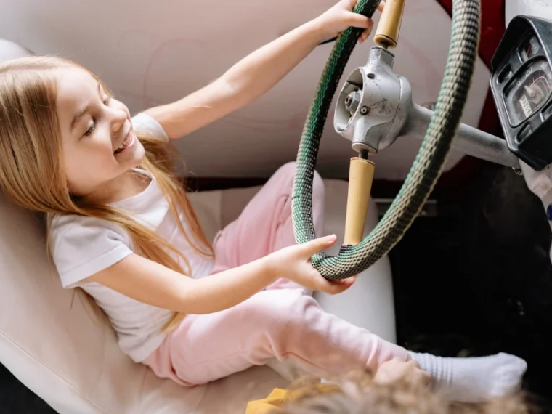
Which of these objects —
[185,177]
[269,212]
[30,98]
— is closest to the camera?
[30,98]

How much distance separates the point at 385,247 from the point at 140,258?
0.37 m

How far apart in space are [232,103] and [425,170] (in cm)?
50

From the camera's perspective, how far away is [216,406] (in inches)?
30.0

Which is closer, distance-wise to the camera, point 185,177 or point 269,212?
point 269,212

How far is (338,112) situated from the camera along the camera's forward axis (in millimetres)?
545

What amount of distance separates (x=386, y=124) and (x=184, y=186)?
59cm

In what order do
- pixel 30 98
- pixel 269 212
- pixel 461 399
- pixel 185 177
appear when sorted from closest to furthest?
pixel 30 98 → pixel 461 399 → pixel 269 212 → pixel 185 177

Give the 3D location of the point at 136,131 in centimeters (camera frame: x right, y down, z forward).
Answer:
(-22, -12, 82)

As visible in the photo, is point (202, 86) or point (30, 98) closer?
point (30, 98)

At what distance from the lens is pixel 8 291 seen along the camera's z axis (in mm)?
642

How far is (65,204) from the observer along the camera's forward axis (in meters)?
0.69

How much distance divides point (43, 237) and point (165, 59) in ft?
1.20

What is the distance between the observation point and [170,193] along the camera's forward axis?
842 millimetres

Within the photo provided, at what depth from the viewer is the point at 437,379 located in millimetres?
758

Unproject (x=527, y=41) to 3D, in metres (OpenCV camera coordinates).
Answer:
(0.25, -0.17, 0.53)

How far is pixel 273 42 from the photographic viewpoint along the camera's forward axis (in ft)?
2.59

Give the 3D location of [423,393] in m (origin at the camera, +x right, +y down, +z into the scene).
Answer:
(0.15, 0.19, 0.55)

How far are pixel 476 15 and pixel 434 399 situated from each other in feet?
1.20

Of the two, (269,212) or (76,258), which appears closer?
(76,258)

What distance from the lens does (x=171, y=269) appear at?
734 mm

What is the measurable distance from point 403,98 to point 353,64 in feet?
1.35

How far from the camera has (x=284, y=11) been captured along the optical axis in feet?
2.69
